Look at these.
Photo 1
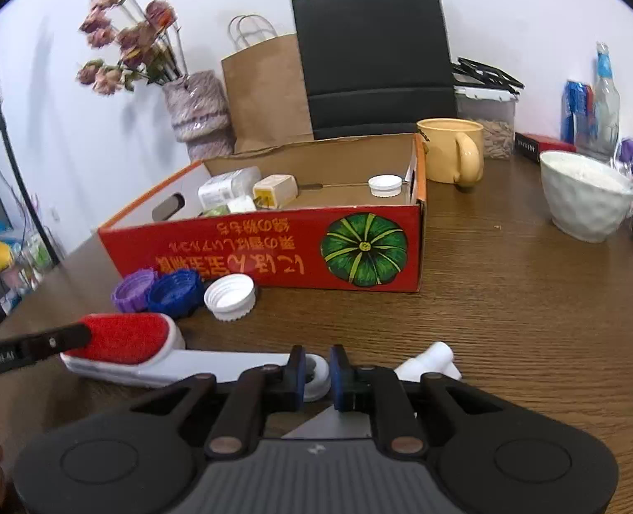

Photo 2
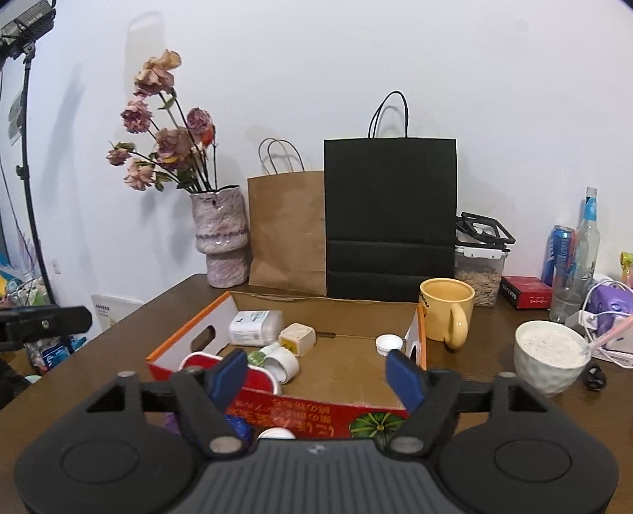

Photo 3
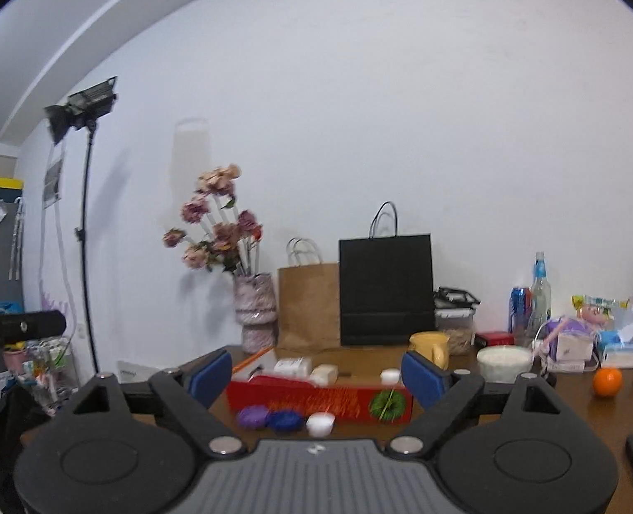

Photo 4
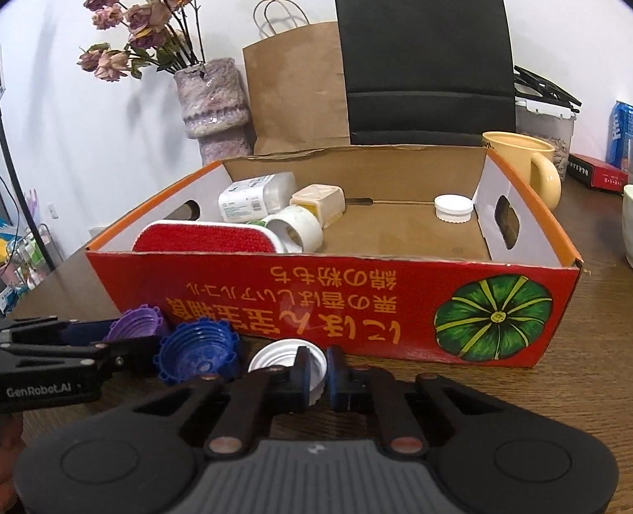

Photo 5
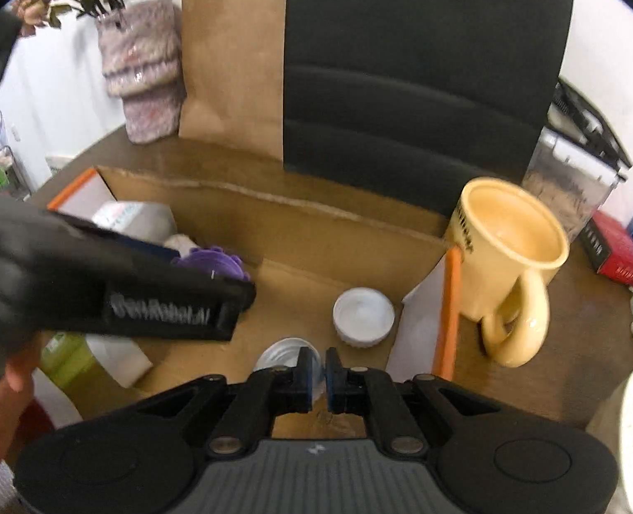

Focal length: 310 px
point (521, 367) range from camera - 19.0 cm
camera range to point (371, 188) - 32.7 cm
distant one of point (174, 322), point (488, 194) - point (488, 194)
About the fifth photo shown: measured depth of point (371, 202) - 31.8 cm
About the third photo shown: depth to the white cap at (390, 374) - 61.1 cm
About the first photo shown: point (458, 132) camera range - 33.5 cm
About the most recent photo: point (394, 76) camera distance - 23.9 cm
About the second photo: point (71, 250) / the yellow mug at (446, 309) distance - 156.5 cm
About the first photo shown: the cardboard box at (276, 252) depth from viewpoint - 22.6 cm
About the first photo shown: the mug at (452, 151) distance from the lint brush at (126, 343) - 39.9 cm
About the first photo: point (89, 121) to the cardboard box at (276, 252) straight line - 110.8 cm
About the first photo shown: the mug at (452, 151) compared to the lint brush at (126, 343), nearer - the lint brush
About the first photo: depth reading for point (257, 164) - 44.1 cm
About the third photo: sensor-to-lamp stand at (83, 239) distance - 88.1 cm
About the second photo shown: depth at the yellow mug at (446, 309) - 44.3 cm
